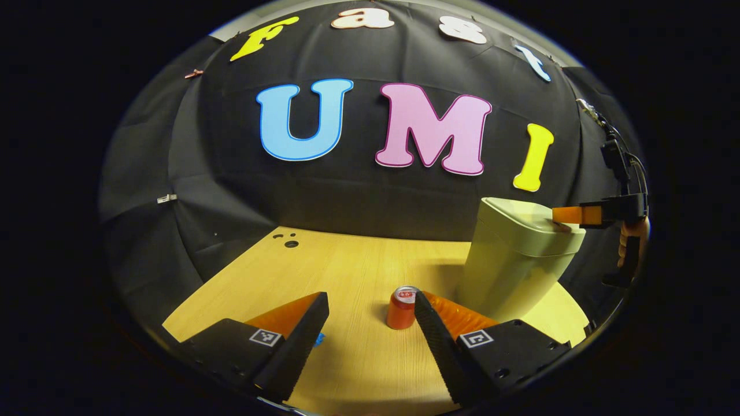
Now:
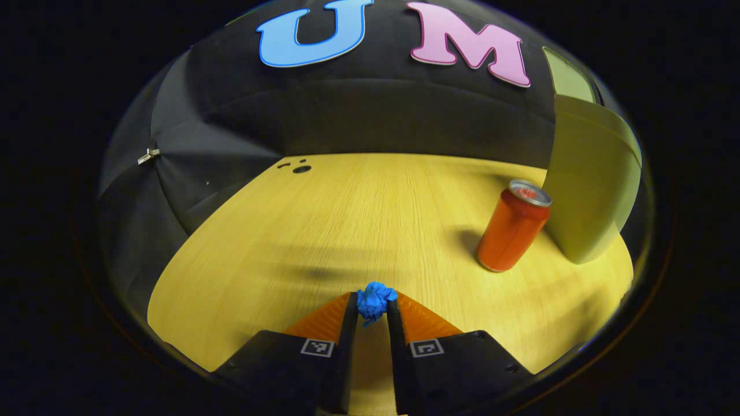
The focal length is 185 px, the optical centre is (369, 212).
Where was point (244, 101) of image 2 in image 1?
[250, 177]
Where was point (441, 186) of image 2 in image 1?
[386, 268]
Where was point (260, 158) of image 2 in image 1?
[259, 224]
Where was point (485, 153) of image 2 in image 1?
[436, 235]
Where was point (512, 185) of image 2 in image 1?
[399, 289]
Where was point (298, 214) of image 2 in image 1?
[286, 282]
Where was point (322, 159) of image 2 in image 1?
[307, 235]
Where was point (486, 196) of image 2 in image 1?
[419, 277]
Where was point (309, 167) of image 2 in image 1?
[297, 243]
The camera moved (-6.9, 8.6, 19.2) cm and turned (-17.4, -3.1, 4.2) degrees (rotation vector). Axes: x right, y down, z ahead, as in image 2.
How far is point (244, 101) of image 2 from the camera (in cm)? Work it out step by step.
In image 1: (250, 177)
Lens distortion: too large to triangulate
Depth ≈ 36.0 cm
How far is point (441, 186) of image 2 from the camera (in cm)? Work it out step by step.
In image 1: (386, 268)
Lens distortion: too large to triangulate
Depth ≈ 38.5 cm
